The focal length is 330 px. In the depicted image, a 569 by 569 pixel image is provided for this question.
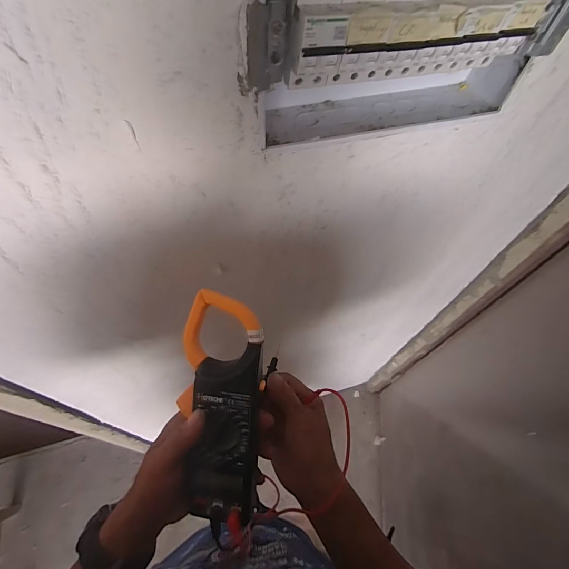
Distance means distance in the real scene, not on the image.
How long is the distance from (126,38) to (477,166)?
440 millimetres

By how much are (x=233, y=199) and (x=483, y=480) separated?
871mm

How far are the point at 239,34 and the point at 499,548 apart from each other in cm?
102.8

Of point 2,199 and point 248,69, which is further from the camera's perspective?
point 2,199

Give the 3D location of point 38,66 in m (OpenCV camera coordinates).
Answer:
(-0.160, -0.142, 0.196)

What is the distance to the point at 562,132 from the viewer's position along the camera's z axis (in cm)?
42.6

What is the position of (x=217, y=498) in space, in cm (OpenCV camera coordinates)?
(-6.7, 20.9, 35.2)

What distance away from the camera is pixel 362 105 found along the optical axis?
0.361 meters

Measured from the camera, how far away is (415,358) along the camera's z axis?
1.189 metres

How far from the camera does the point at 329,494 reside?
0.377m

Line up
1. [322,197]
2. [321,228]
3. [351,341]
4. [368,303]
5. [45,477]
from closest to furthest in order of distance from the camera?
[322,197] → [321,228] → [368,303] → [351,341] → [45,477]

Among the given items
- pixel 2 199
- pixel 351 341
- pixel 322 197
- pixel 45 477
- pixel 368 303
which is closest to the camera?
pixel 2 199

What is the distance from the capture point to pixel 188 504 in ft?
1.172

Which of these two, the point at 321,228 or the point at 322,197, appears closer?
the point at 322,197

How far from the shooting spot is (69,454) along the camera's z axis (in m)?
1.410

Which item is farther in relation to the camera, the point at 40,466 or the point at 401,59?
the point at 40,466

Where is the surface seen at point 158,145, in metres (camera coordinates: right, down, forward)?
(-0.108, -0.122, 0.271)

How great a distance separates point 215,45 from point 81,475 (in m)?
1.681

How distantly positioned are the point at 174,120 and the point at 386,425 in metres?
1.475

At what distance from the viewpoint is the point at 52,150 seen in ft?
0.807

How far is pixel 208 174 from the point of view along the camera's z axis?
12.41 inches

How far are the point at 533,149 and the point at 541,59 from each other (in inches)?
6.23

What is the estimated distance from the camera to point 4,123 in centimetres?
21.9
